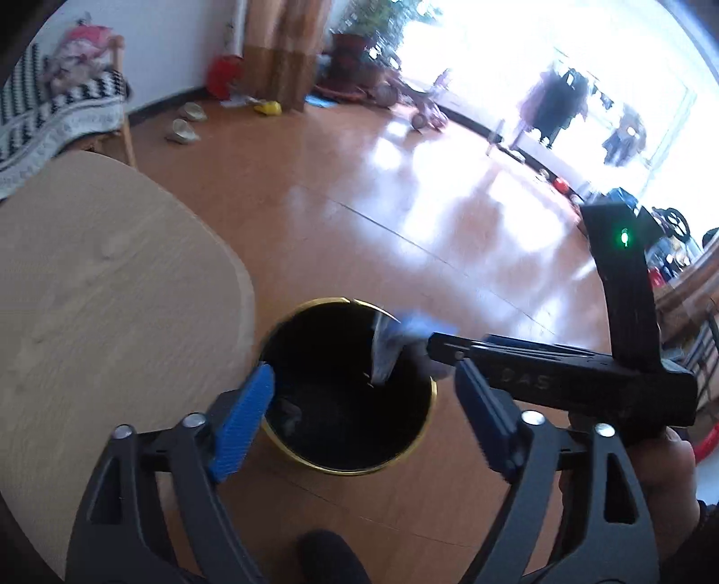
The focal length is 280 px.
measured depth of the point at column 562, row 212 = 1863 millimeters
measured depth of the point at column 306, row 307 = 371 millimeters
measured depth of the point at column 358, row 93 = 1807 millimeters
measured depth of the point at column 212, row 151 = 985 millimeters
measured depth of the point at column 587, row 380 = 83 millimeters
measured depth of the point at column 436, row 445 = 539 millimeters
